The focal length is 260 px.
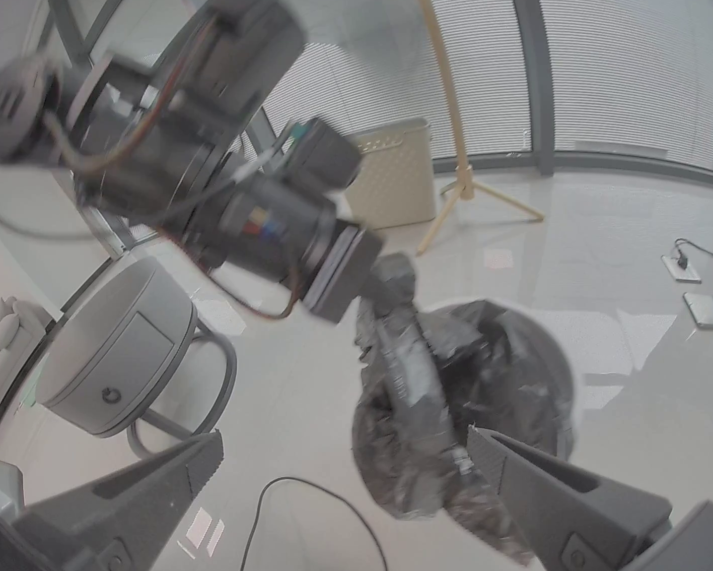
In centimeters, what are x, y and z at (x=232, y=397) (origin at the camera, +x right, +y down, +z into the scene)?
(-33.5, 30.1, 62.0)

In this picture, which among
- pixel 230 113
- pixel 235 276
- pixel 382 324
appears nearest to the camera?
pixel 230 113

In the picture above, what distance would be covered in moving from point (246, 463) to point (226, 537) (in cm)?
16.9

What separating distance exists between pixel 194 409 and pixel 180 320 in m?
0.283

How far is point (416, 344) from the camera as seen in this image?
0.187 metres

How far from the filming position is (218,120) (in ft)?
0.319

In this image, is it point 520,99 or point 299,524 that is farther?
point 520,99

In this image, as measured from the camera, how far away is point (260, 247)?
0.118 metres

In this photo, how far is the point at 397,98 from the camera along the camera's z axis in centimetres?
115.2

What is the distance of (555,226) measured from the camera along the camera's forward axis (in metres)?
0.758

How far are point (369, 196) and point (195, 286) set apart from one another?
0.986m

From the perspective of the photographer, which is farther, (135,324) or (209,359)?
(209,359)

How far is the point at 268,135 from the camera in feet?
4.783

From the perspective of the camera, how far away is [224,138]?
103 mm

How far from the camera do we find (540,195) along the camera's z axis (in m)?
0.921

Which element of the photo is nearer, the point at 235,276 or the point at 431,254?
the point at 431,254

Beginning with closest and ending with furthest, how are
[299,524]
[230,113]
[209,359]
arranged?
[230,113] → [299,524] → [209,359]

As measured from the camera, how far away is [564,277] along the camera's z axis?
599mm

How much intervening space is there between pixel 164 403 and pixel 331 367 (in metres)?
0.588

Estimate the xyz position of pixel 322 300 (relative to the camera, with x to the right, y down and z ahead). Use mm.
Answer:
(-16, 7, 121)

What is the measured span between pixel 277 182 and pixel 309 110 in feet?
5.036

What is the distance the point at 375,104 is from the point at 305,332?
1.197 meters

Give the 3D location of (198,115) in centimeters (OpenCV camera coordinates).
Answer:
(-6.8, -7.7, 9.3)
